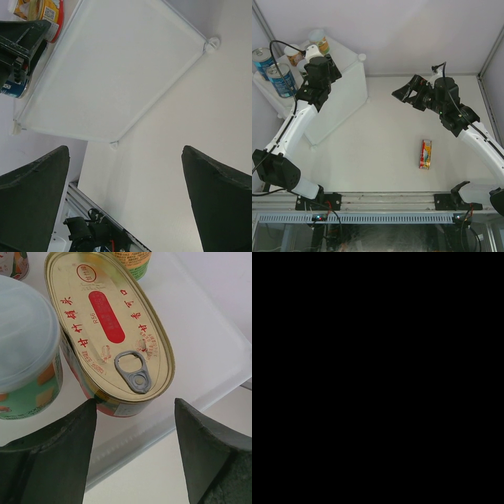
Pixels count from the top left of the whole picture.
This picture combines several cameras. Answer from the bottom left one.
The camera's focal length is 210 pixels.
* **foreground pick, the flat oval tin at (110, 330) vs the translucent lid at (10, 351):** the translucent lid
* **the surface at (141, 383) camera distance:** 13.2 centimetres
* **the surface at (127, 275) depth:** 17.2 centimetres
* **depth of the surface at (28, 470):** 5.9 centimetres
